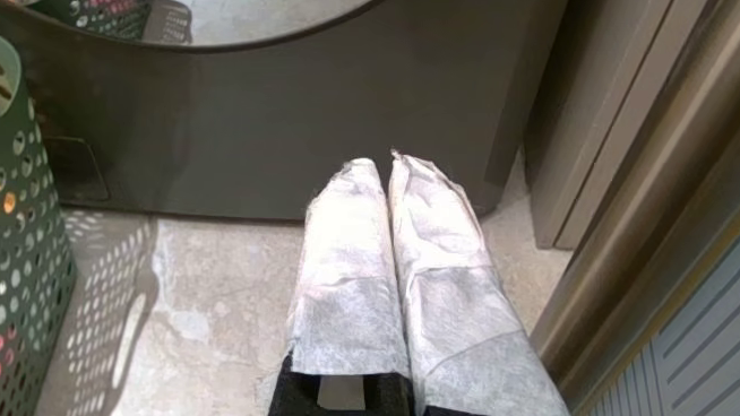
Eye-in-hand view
So how far away from us is pixel [218, 67] in this picture? Reply in plain English. Answer: Roughly 66.4 centimeters.
Can you tell how far pixel [105, 193] is from the camera? Reply in plain English. Answer: Around 84.0 centimeters.
What distance is pixel [350, 74] from the camera at? Reply in plain English. Answer: Roughly 67.1 centimeters from the viewpoint.
